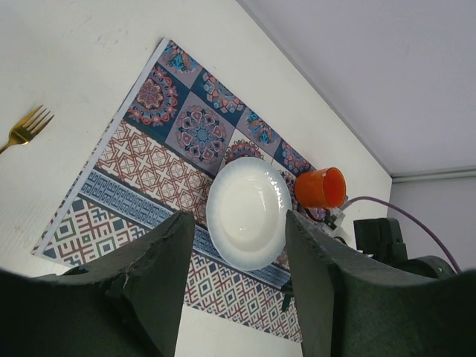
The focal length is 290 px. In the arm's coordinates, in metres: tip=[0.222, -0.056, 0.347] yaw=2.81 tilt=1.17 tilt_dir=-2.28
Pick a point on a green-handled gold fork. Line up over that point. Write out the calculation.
Green-handled gold fork: at (33, 123)
Going straight down, the gripper lands at: (85, 221)
Gap right in the picture: about -0.071 m
Gap up in the picture: about 0.125 m
Picture right, in the arm's axes = (cos(yaw), sin(yaw)) = (cos(2.81), sin(2.81)) = (-0.946, 0.326)
Picture up, in the arm's axes = (-sin(yaw), cos(yaw)) = (-0.326, -0.946)
Move = gap right * picture right + gap up * picture up = -0.071 * (-0.946, 0.326) + 0.125 * (-0.326, -0.946) = (0.026, -0.141) m
Goal = tip + move = (0.222, -0.056) + (0.026, -0.141) = (0.248, -0.197) m
Length of the move = sqrt(0.026^2 + (-0.141)^2) = 0.143 m
Lined up already (within 0.02 m)? 0.143 >= 0.02, so no
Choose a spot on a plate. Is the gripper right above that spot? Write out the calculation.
Plate: at (248, 204)
Going straight down, the gripper lands at: (85, 221)
Gap right in the picture: about 0.288 m
Gap up in the picture: about 0.037 m
Picture right, in the arm's axes = (cos(yaw), sin(yaw)) = (cos(2.81), sin(2.81)) = (-0.946, 0.326)
Picture up, in the arm's axes = (-sin(yaw), cos(yaw)) = (-0.326, -0.946)
Move = gap right * picture right + gap up * picture up = 0.288 * (-0.946, 0.326) + 0.037 * (-0.326, -0.946) = (-0.285, 0.059) m
Goal = tip + move = (0.222, -0.056) + (-0.285, 0.059) = (-0.063, 0.003) m
Length of the move = sqrt((-0.285)^2 + 0.059^2) = 0.291 m
Lined up (within 0.02 m)? 0.291 >= 0.02, so no
